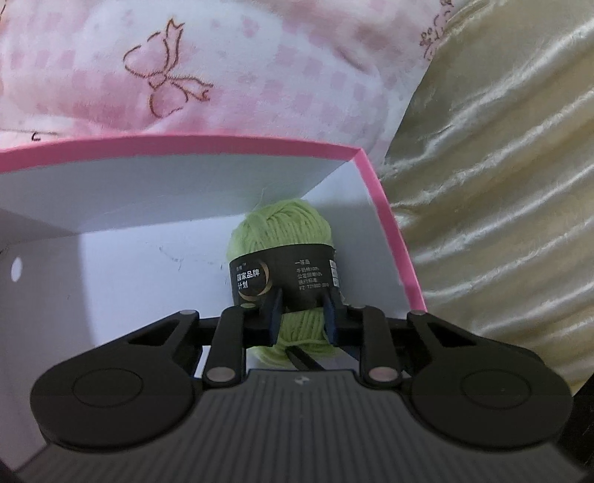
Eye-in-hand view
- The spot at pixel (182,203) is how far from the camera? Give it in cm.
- Around 17.6 cm.
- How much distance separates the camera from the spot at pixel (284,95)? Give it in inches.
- Around 7.6 in.
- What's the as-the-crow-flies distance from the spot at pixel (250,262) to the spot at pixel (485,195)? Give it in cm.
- Around 47.1 cm.
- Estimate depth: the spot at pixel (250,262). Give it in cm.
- Around 15.0 cm.
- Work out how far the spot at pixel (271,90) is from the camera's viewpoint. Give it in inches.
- Around 7.4 in.
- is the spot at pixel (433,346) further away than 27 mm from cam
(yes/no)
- Yes.
